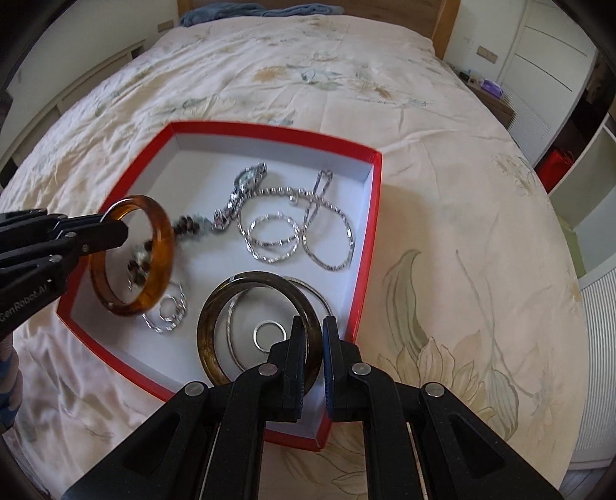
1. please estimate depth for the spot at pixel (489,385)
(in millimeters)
121 mm.
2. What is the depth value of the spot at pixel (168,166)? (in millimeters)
I'd say 192 mm.
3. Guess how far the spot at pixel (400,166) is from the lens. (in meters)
Approximately 0.20 m.
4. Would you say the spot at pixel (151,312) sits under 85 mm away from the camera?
no
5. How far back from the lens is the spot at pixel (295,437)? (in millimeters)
About 96 mm from the camera.
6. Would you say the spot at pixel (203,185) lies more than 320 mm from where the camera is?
no
